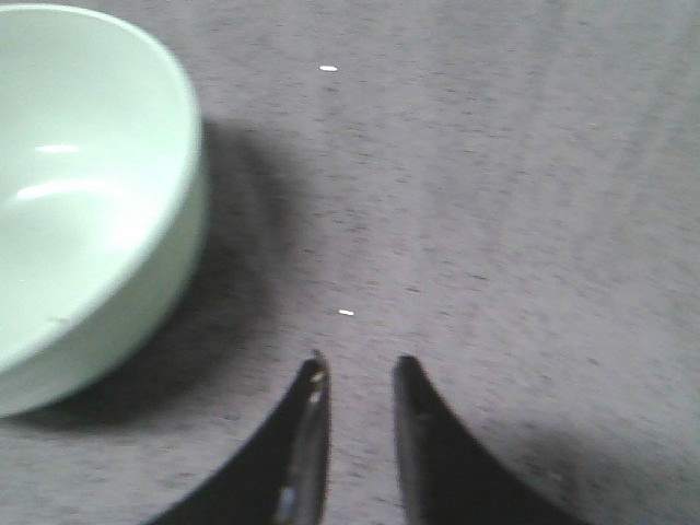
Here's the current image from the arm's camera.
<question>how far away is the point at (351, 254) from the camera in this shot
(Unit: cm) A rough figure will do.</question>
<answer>29cm</answer>
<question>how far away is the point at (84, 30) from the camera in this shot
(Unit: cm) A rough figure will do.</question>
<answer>25cm</answer>
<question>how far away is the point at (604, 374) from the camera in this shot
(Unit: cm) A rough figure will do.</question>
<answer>25cm</answer>
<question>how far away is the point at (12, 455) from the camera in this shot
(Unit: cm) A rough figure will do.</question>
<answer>24cm</answer>
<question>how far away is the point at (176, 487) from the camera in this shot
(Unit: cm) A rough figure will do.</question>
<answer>23cm</answer>
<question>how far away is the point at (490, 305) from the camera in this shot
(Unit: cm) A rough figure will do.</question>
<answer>27cm</answer>
